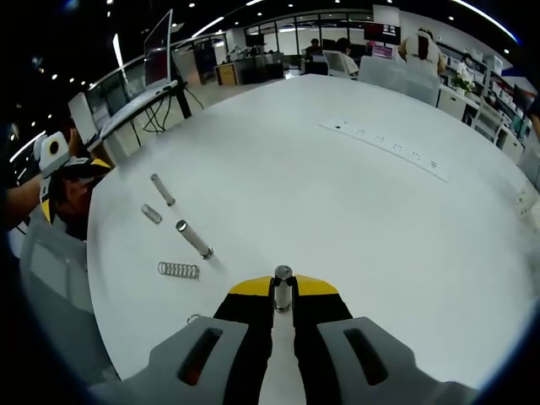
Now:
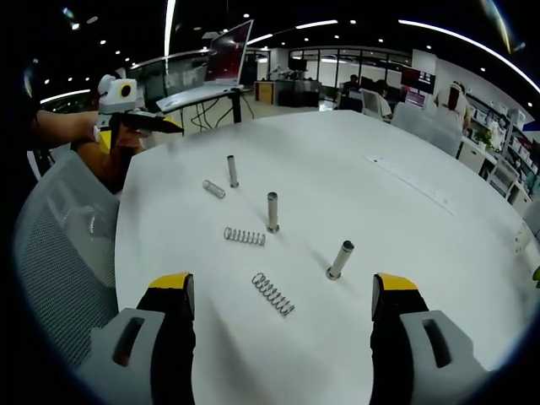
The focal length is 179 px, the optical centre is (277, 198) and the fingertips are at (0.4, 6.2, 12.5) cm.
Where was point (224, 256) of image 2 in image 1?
[164, 295]
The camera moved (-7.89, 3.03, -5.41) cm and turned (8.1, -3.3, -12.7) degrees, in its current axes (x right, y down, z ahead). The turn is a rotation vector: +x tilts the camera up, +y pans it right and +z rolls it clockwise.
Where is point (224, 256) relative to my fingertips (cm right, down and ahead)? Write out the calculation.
Same point in image 1: (164, 295)
Lens distortion: too large to triangulate
Depth by eye ~ 20.1 cm
Right of the camera ~ -6.5 cm
Down from the camera ~ 7.0 cm
Offset = (right, down, depth) - fingertips = (-6.5, 7.0, 20.1) - (0.4, 6.2, 12.5) = (-6.9, 0.8, 7.6) cm
Between the fingers? no
